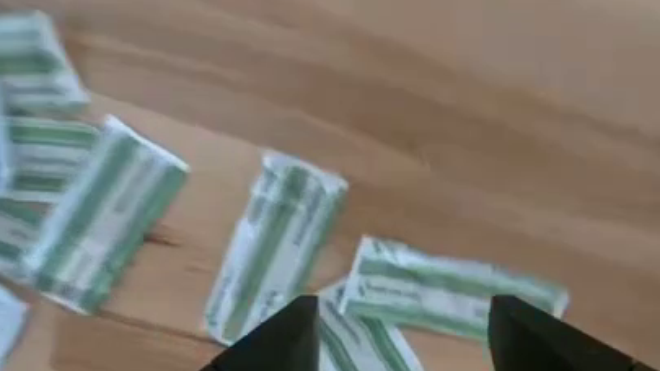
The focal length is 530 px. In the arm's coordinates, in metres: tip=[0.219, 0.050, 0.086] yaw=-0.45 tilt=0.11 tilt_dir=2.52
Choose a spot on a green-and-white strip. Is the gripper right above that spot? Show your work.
Green-and-white strip: at (118, 197)
Going straight down, the gripper lands at: (417, 186)
Gap right in the image ≈ -0.117 m
Gap up in the image ≈ -0.006 m
Image right, in the arm's axes = (cos(yaw), sin(yaw)) = (cos(-0.45), sin(-0.45)) = (0.900, -0.435)
Image up, in the arm's axes = (-sin(yaw), cos(yaw)) = (0.435, 0.900)
Move = gap right · image right + gap up · image up = -0.117 · (0.900, -0.435) + (-0.006) · (0.435, 0.900) = (-0.108, 0.045) m
Goal = tip + move = (0.219, 0.050) + (-0.108, 0.045) = (0.111, 0.095) m
Distance to move = √((-0.108)² + 0.045²) = 0.117 m
Lined up (within 0.02 m)? 0.117 ≥ 0.02, so no
